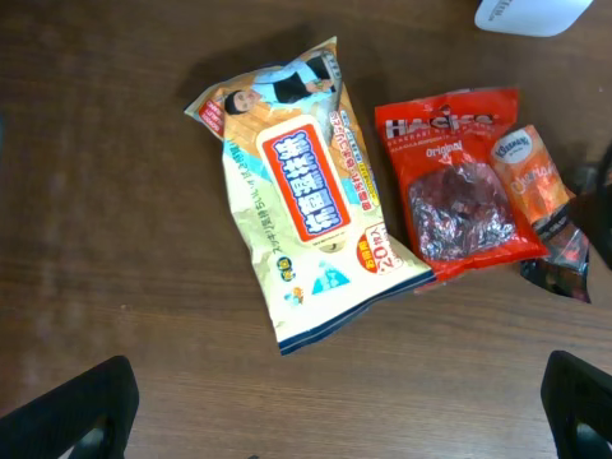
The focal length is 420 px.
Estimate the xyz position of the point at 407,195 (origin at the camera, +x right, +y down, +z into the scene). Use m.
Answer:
(0.083, -0.028, 0.333)

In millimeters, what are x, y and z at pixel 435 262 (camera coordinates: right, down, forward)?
(105, 26, 327)

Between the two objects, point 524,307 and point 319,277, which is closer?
point 319,277

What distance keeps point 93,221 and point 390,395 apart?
0.943 feet

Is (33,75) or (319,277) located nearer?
(319,277)

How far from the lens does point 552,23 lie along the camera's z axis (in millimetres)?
349

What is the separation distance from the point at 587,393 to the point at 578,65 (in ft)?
1.333

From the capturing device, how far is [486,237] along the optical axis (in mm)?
314

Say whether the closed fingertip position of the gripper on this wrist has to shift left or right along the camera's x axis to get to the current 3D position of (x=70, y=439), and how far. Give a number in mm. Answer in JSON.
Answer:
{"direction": "left", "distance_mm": 49}

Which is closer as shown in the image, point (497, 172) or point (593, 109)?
point (497, 172)

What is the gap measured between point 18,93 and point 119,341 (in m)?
0.222

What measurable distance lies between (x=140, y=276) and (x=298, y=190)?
0.490 ft

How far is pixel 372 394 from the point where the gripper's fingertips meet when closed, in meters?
0.277

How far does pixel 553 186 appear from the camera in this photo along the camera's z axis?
310mm

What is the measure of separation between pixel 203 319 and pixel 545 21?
0.394 meters

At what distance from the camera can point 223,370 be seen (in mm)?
347

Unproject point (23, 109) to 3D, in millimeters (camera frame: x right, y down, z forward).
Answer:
(-233, -100, 362)

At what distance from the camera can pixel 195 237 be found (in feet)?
1.166

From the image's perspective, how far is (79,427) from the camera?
0.079 m

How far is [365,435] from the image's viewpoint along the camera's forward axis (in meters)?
0.344

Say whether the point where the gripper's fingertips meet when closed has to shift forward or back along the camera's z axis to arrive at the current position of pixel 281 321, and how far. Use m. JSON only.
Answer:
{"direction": "forward", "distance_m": 0.240}

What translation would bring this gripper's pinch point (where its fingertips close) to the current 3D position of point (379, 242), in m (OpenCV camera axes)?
(0.051, -0.023, 0.229)

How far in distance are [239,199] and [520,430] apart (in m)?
0.312

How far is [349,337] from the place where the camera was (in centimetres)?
35.0

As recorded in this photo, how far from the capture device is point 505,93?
1.040 ft
